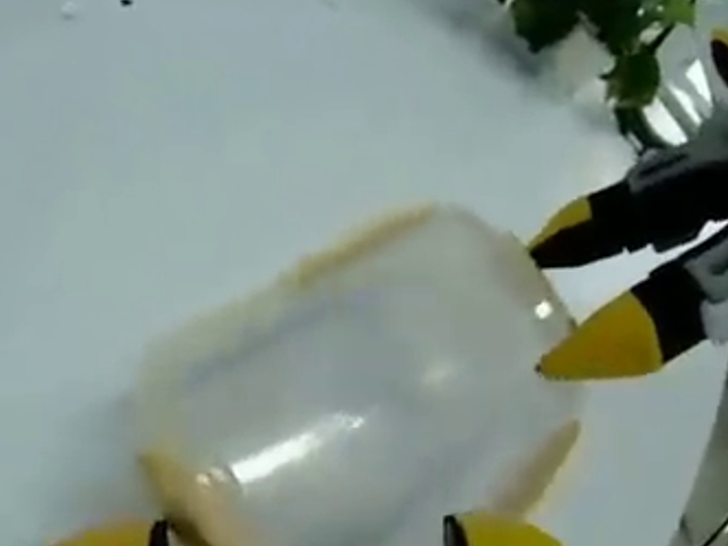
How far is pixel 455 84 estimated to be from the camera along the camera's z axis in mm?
449

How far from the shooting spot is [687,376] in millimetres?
430

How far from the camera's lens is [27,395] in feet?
0.459

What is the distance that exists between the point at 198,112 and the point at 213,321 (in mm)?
137

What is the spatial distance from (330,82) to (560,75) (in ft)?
1.332

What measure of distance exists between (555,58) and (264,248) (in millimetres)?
544

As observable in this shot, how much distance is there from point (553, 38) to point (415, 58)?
0.876ft

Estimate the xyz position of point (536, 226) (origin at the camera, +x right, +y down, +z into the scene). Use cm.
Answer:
(14.8, -4.1, 37.9)

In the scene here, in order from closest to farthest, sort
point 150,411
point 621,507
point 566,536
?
point 150,411 → point 566,536 → point 621,507

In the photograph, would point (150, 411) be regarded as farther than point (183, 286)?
No

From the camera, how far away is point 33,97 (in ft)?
0.670

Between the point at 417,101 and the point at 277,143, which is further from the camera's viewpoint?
the point at 417,101

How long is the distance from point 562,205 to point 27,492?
0.468m

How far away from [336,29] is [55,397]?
0.383 metres

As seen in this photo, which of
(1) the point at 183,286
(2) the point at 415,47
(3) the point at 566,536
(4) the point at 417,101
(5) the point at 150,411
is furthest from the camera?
(2) the point at 415,47

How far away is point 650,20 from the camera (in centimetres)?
49.5

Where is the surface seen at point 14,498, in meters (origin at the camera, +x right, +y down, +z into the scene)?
(-0.125, 0.081, 0.118)

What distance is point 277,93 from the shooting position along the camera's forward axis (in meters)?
0.300

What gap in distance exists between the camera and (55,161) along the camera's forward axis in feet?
0.636

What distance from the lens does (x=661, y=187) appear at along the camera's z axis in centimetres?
18.1

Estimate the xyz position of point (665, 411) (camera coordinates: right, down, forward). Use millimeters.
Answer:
(296, 124, 367)

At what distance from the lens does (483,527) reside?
0.096 metres

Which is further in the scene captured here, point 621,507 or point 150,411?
point 621,507
